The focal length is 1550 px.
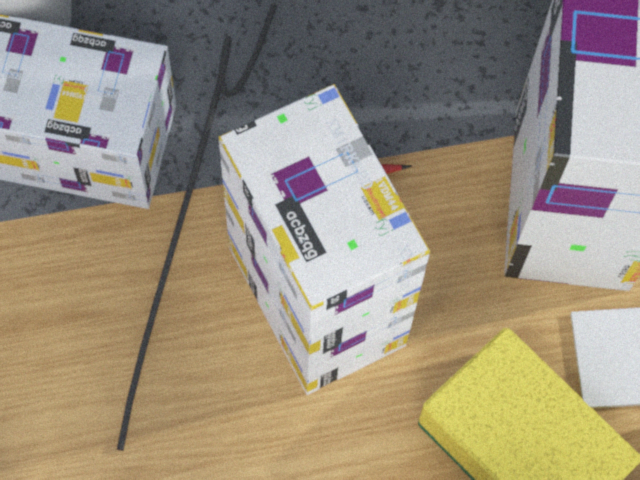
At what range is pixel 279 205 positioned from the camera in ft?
2.348

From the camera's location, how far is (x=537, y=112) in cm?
79.2

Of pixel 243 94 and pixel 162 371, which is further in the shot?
pixel 243 94

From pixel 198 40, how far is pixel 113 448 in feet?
0.817

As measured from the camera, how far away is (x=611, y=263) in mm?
830

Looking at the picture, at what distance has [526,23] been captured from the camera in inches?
36.44

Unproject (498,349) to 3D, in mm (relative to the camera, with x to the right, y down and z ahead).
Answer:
(94, 57, 812)

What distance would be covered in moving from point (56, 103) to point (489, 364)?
266 mm

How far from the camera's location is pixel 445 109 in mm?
904

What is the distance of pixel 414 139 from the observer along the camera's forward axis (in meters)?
0.897

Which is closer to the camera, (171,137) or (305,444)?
(305,444)

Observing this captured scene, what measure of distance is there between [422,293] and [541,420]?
10.7 cm

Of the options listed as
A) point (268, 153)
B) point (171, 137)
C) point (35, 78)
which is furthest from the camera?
point (171, 137)

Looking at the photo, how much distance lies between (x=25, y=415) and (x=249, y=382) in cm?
12.2

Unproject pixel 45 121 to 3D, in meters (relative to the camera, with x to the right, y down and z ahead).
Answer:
(-0.144, -0.062, 0.814)

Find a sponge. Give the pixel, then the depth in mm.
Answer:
[521,421], 799 mm

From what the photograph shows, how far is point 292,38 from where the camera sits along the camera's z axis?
91.9 centimetres

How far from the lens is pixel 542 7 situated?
93.0 centimetres
